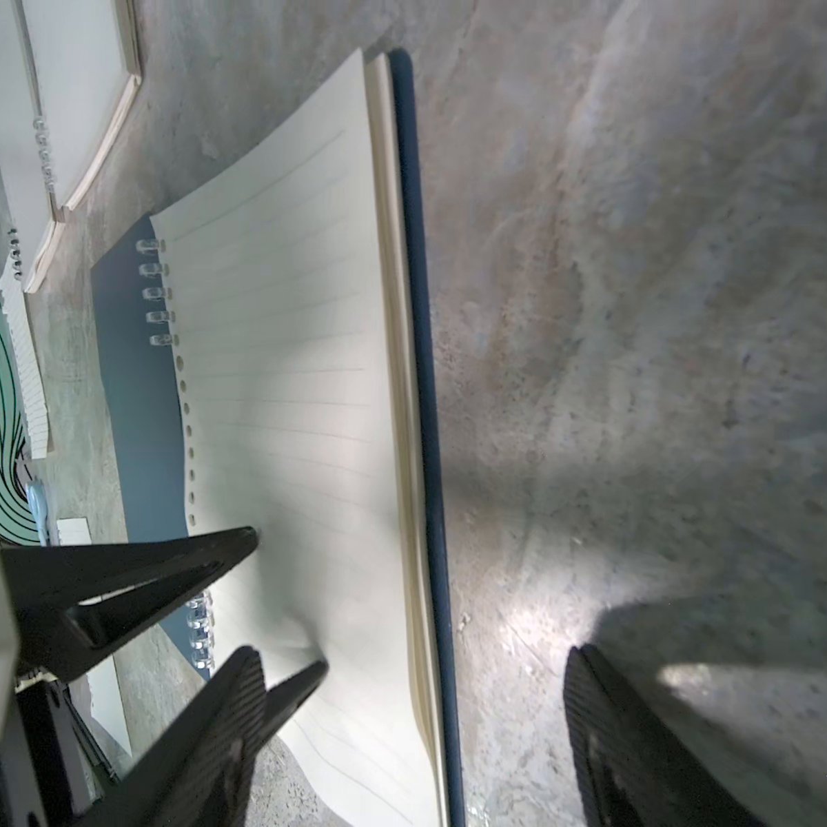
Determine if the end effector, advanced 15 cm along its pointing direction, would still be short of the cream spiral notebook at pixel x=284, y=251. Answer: No.
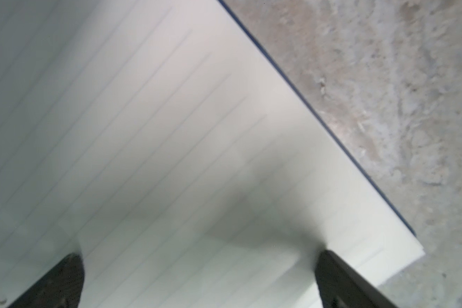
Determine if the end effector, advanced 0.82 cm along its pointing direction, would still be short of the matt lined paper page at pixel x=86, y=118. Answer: Yes.
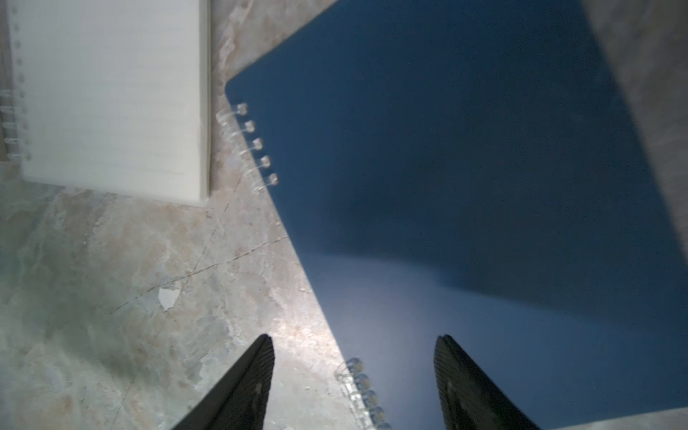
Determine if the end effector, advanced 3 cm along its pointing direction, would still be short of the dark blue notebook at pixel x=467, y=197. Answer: Yes.
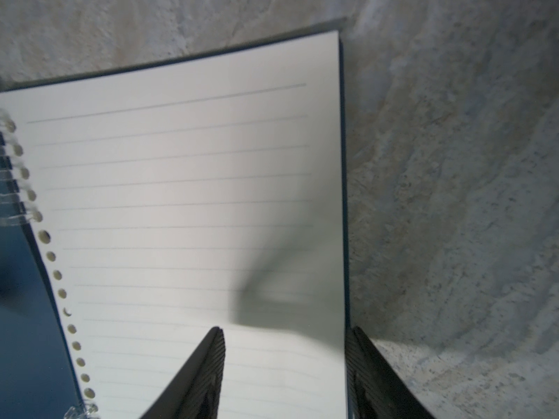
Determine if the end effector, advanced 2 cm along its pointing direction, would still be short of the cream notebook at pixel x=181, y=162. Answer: Yes.
